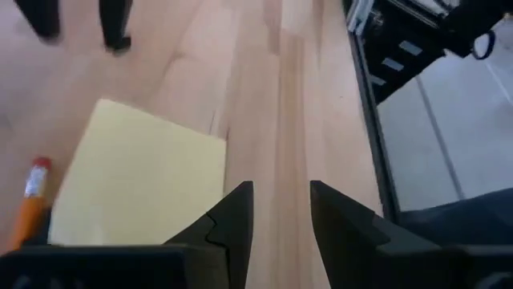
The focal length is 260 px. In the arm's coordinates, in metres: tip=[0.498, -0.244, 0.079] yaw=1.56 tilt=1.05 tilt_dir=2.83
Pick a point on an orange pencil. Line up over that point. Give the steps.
Orange pencil: at (33, 204)
Going straight down, the gripper lands at: (227, 234)
Error right in the image ≈ -0.098 m
Error up in the image ≈ 0.001 m
Image right, in the arm's axes = (cos(yaw), sin(yaw)) = (cos(1.56), sin(1.56)) = (0.011, 1.000)
Image up, in the arm's axes = (-sin(yaw), cos(yaw)) = (-1.000, 0.011)
Move = error right × image right + error up × image up = -0.098 × (0.011, 1.000) + 0.001 × (-1.000, 0.011) = (-0.002, -0.098) m
Goal = tip + move = (0.498, -0.244) + (-0.002, -0.098) = (0.496, -0.342) m
Length of the move = √((-0.002)² + (-0.098)²) = 0.098 m
Lined up before moving (within 0.02 m)? 0.098 ≥ 0.02, so no
